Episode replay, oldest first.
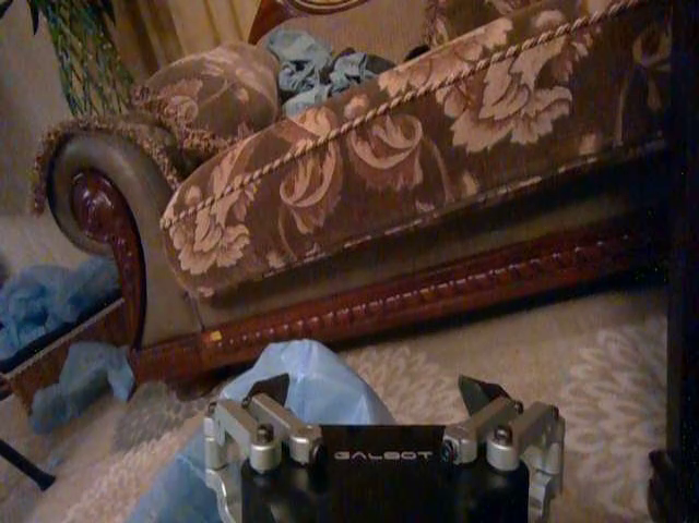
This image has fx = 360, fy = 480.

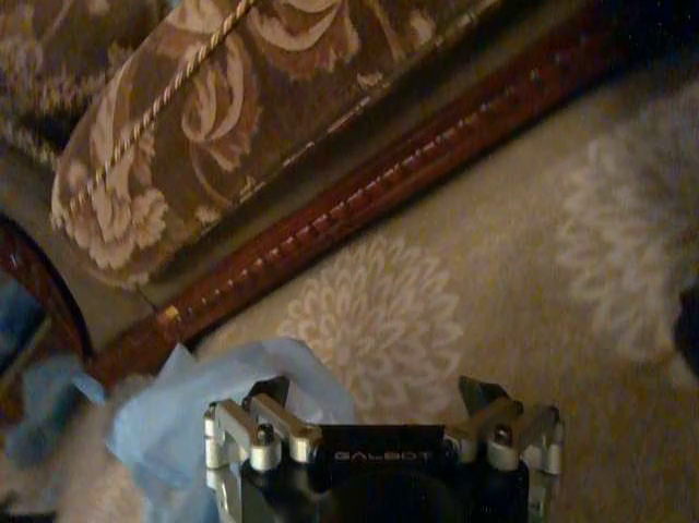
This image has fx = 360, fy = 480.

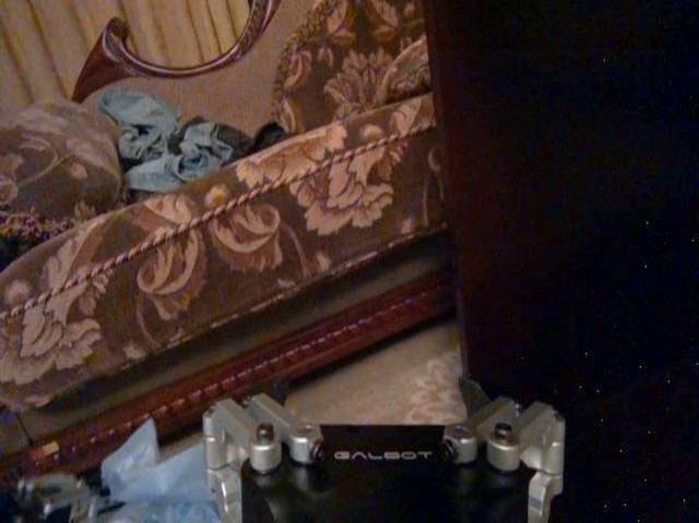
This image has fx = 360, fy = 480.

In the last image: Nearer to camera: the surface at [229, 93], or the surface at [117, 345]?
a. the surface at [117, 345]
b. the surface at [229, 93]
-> a
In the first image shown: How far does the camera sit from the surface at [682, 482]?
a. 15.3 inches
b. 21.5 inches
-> a
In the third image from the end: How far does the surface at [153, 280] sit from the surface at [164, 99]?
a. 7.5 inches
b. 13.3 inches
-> b
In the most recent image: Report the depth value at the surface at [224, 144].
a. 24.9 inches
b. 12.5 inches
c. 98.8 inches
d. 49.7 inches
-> d
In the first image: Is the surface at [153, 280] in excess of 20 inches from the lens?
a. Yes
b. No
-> a
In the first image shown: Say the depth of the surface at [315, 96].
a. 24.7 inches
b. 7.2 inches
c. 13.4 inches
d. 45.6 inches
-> d
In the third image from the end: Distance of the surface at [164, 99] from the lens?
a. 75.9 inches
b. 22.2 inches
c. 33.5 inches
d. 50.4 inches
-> c
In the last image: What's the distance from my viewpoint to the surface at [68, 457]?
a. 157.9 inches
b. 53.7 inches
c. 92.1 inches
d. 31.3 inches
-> d
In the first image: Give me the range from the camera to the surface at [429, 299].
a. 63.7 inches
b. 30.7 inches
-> b
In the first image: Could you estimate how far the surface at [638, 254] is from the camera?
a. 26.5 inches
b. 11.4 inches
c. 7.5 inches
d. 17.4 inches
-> a
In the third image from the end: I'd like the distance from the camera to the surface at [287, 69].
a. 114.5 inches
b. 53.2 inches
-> b
